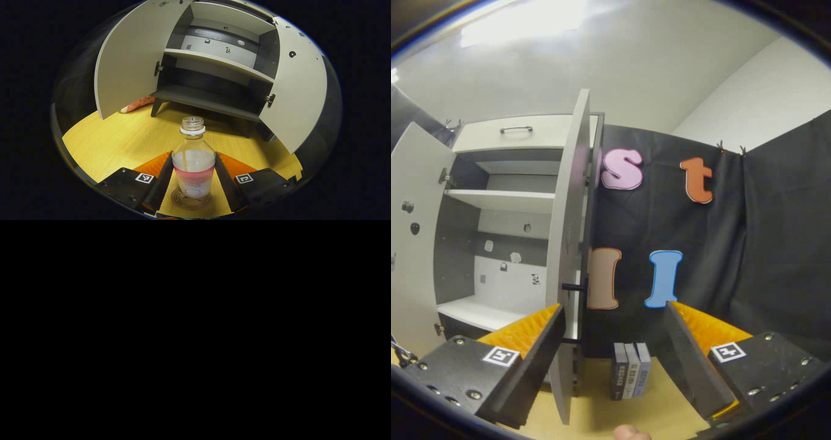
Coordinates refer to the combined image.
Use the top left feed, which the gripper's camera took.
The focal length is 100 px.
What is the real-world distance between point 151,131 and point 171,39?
17.05 inches

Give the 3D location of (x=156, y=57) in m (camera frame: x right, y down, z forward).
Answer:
(-0.118, -0.187, 0.240)

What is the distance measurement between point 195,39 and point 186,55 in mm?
305

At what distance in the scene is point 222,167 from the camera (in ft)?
0.320

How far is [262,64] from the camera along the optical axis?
15.22 inches

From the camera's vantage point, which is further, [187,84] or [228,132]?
[187,84]

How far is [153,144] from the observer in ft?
0.812

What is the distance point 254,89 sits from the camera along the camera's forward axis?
44.7cm

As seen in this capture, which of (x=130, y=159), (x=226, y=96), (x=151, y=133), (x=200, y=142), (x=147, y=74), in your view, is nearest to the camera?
(x=200, y=142)

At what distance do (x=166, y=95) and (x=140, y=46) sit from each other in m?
0.202

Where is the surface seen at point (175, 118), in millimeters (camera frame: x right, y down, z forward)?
(-84, 30, 399)

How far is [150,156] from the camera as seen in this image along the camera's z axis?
208mm

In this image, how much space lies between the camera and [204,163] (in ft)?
0.337

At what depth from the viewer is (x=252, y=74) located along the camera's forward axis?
32.7 centimetres

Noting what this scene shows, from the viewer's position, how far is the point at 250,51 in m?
0.453

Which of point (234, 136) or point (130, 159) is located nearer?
point (130, 159)

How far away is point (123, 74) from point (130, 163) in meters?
0.232
